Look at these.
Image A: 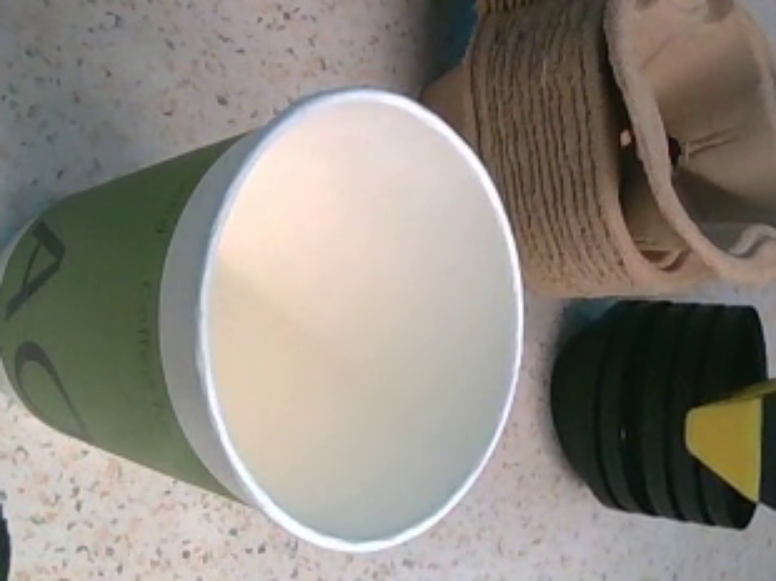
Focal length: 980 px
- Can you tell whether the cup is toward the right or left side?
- Left.
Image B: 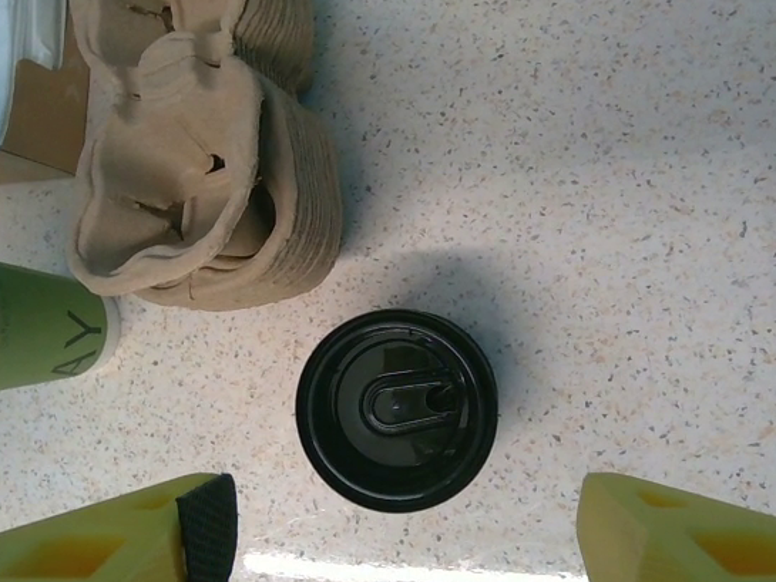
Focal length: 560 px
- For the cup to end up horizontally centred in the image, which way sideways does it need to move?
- Right.
